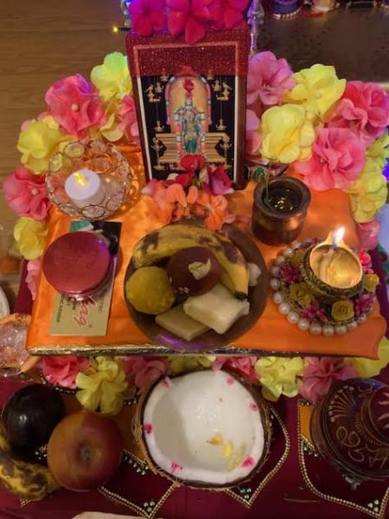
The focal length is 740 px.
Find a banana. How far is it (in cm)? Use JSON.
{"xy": [194, 239], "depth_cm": 75.4}
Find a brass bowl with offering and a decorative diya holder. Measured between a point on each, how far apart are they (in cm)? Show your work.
Brass bowl with offering: pixel (195, 286), depth ≈ 71.4 cm
Decorative diya holder: pixel (320, 293), depth ≈ 74.3 cm
Offset in the image plane ≈ 12.5 cm
Depth offset = 74.3 - 71.4 = 2.9 cm
Total distance = √(offset in the image plane² + depth offset²) = √(12.5² + 2.9²) = 12.8 cm
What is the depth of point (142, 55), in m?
0.714
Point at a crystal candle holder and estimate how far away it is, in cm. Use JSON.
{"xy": [84, 173], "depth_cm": 78.2}
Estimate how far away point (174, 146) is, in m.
0.797
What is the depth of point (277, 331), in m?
0.766
